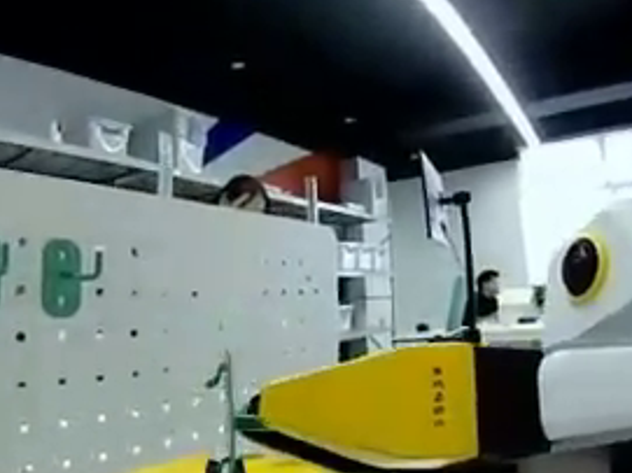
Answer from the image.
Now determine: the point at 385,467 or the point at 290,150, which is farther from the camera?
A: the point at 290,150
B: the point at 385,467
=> A
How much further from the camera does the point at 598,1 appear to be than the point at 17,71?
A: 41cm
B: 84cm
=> A
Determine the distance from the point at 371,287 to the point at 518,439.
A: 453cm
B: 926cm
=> A
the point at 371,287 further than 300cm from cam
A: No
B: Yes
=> B
